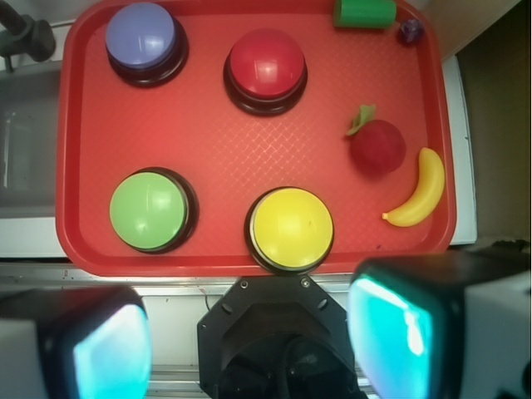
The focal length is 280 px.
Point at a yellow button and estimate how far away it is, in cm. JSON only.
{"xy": [293, 227], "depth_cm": 24.2}
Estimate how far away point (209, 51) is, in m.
0.295
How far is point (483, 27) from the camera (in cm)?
21.9
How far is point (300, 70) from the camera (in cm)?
26.3
